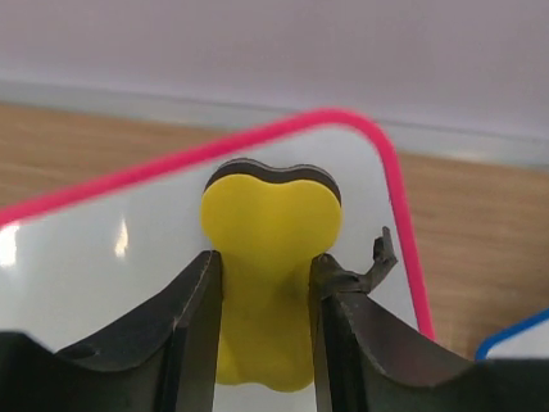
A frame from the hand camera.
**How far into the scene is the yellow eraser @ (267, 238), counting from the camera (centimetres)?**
The camera is 13.7 cm from the yellow eraser @ (267, 238).

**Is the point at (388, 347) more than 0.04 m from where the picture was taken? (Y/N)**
Y

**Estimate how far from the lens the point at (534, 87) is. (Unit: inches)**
It's about 13.8 in away.

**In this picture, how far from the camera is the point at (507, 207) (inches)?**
14.5 in.

